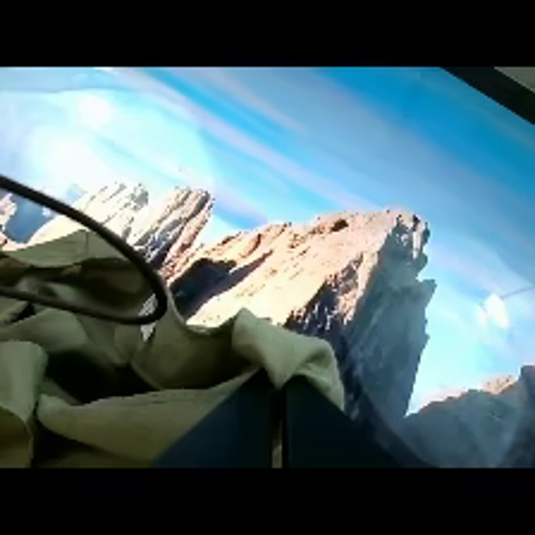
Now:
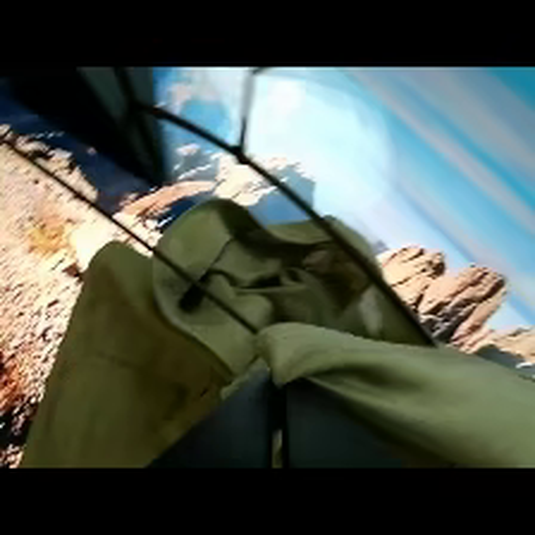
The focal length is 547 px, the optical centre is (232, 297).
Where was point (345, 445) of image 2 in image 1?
on the gripper
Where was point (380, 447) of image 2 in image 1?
on the gripper
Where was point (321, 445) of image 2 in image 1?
on the gripper
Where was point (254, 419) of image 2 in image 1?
on the gripper
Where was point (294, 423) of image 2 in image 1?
on the gripper
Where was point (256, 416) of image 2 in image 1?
on the gripper
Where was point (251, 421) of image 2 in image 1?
on the gripper
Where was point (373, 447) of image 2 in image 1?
on the gripper
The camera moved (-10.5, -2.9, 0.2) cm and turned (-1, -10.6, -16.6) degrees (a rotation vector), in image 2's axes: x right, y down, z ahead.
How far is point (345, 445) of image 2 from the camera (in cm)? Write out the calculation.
Same point in image 1: it moves with the camera, so can't triangulate
Estimated depth: about 11.1 cm
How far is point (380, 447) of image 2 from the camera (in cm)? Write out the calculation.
Same point in image 1: it moves with the camera, so can't triangulate
Estimated depth: about 11.0 cm
